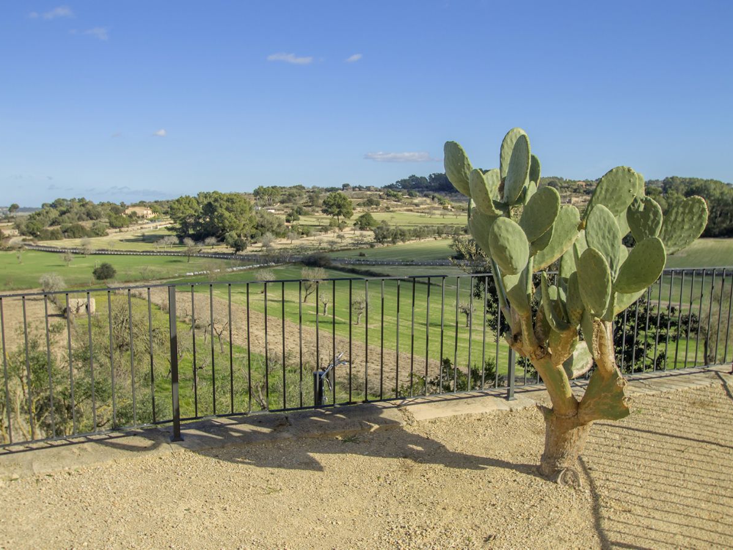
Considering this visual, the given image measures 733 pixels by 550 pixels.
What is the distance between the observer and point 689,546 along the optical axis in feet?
9.42

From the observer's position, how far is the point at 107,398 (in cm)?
1128

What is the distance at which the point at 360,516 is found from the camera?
313 cm

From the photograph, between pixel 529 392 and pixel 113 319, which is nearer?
pixel 529 392

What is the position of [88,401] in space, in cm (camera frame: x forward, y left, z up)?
(1244, 596, -272)

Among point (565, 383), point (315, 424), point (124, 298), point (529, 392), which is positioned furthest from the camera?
point (124, 298)

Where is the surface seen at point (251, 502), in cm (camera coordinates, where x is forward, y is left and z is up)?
(326, 64, -128)

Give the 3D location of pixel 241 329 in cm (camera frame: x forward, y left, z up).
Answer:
(2221, 477, -209)

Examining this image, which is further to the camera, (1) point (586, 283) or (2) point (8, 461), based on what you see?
(2) point (8, 461)

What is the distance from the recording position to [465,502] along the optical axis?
129 inches

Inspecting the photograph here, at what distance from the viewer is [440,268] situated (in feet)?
116

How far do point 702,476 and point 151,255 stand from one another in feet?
169

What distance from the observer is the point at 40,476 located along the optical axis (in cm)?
348

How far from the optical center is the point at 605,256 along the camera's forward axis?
3127 mm

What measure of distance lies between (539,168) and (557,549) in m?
2.35

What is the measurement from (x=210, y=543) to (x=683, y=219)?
128 inches

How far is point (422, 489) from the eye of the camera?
3417mm

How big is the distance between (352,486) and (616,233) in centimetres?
209

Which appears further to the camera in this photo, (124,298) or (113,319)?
(124,298)

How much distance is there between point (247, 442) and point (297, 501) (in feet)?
2.78

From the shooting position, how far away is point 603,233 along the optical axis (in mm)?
3127

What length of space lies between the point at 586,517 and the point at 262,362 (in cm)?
1484

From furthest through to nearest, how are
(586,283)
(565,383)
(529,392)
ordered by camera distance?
(529,392) > (565,383) > (586,283)
